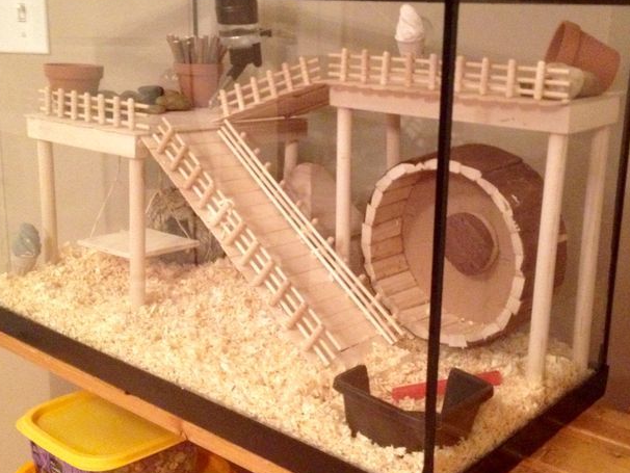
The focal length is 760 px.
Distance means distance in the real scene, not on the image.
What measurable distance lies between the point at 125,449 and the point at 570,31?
779 mm

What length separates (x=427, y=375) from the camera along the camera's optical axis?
0.69 metres

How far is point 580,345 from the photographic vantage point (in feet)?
3.07

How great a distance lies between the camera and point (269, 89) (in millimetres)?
892

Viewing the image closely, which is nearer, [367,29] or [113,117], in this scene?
[367,29]

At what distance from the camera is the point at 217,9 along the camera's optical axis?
2.81ft

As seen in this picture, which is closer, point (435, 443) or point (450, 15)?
point (450, 15)

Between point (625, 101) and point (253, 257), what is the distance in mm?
481

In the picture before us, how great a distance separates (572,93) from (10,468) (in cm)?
130

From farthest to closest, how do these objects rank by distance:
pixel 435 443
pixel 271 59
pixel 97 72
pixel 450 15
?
pixel 97 72, pixel 271 59, pixel 435 443, pixel 450 15

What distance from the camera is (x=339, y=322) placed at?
2.90 ft

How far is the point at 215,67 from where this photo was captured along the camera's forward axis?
3.17ft

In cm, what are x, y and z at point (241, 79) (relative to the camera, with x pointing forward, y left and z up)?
(92, 9, 19)

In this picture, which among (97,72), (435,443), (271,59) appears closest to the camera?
(435,443)

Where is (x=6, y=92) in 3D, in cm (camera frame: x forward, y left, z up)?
(117, 47, 22)

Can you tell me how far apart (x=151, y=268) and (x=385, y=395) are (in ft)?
1.57

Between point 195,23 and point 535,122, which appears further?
point 195,23

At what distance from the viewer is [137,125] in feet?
3.36

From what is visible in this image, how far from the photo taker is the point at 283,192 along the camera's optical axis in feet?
3.09

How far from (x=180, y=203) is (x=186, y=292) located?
130 millimetres

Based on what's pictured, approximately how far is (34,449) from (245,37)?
694 mm

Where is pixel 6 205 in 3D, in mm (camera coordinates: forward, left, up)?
(1225, 490, 50)

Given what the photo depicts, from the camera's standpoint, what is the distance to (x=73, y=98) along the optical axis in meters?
1.10
